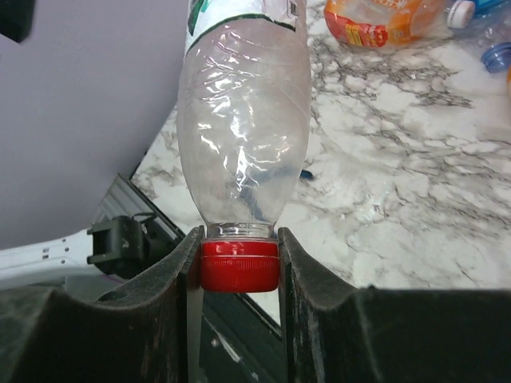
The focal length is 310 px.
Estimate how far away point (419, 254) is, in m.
0.37
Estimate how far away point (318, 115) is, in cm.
50.4
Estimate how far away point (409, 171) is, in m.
0.40
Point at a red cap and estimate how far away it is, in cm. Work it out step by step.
Pixel: (235, 266)
Endpoints: (239, 241), (239, 292)
Size in the image = 292 - 241 = 51 px
Actual size ≈ 1.9 cm
Distance = focal length × actual size / size in the image = 310 × 1.9 / 51 = 11.5 cm
